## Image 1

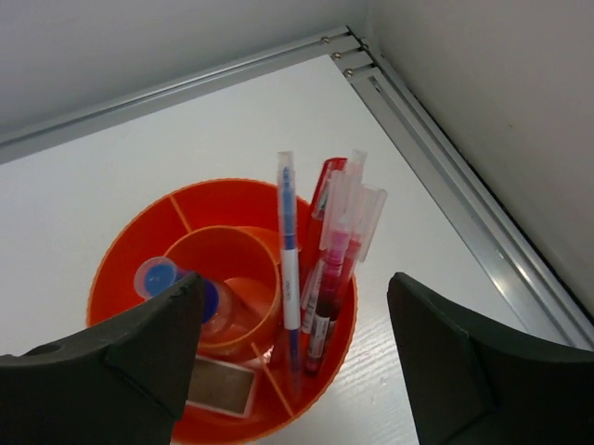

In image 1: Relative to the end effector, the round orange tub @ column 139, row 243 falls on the left.
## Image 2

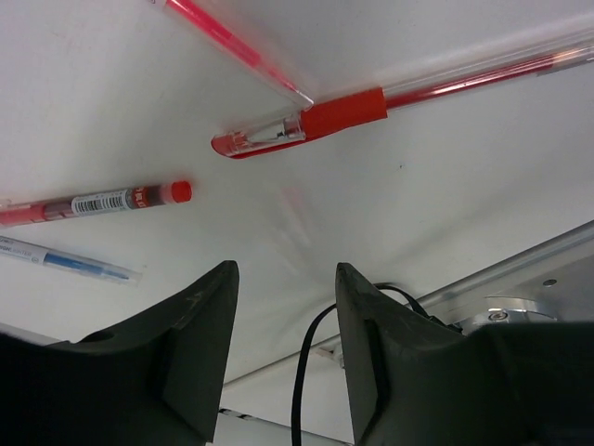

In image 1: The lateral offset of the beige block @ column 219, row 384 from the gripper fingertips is 0.05 m left.
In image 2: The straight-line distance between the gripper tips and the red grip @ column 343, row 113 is 0.06 m.
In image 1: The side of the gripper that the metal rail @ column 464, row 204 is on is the right.
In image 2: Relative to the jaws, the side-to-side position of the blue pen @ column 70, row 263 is 0.13 m left.
